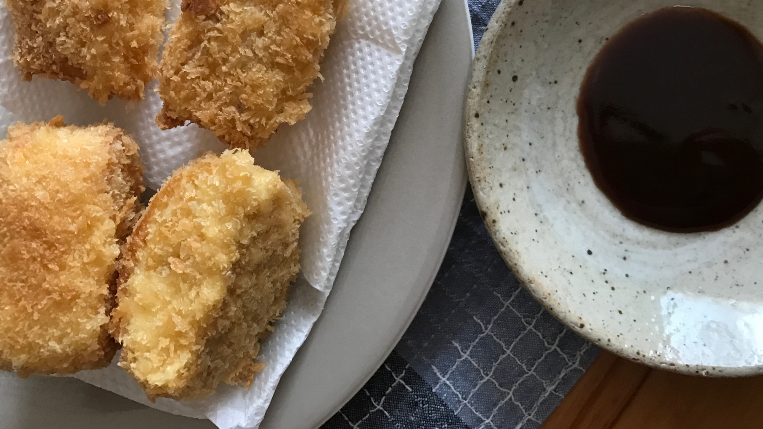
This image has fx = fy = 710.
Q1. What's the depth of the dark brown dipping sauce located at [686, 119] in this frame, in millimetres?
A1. 189

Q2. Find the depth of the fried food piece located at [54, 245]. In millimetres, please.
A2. 173

